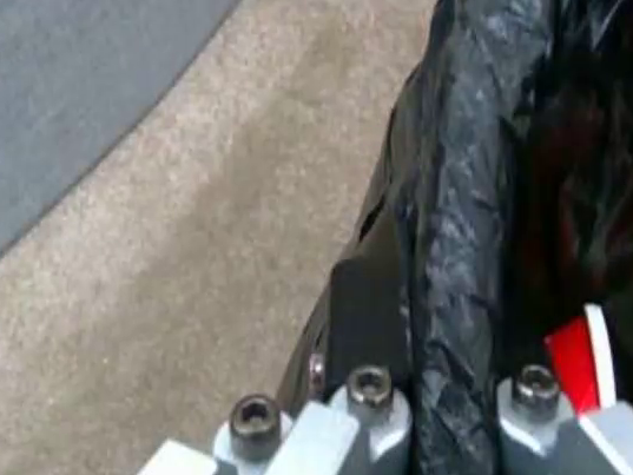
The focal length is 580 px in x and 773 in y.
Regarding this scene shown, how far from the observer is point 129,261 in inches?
18.27

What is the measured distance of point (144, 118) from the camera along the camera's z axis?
0.518m

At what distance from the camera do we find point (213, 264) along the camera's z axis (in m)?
0.465

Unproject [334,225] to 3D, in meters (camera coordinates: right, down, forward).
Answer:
(0.017, -0.008, 0.485)

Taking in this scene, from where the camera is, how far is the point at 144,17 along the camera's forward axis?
466 millimetres

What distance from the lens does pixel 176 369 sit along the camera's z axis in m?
0.430

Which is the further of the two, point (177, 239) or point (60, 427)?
point (177, 239)

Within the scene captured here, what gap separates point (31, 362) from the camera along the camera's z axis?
0.429 metres

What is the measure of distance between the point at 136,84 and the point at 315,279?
0.193 m

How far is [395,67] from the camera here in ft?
1.842

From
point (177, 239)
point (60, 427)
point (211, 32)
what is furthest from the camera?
point (211, 32)

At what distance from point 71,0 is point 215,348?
206mm

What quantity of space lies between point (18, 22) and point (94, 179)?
131 millimetres

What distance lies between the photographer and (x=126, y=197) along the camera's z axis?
486mm

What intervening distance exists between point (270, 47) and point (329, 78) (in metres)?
0.062

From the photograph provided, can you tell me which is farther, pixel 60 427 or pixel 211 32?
pixel 211 32

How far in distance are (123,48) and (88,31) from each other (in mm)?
37

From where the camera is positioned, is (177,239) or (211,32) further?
(211,32)

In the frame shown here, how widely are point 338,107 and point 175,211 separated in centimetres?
16.4

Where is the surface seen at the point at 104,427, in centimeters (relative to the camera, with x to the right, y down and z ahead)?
(-14.6, 9.9, 41.2)

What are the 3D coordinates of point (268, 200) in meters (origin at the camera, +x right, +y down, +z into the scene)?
(-0.039, -0.023, 0.492)

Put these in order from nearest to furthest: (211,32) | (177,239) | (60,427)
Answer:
1. (60,427)
2. (177,239)
3. (211,32)

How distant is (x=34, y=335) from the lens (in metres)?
0.437
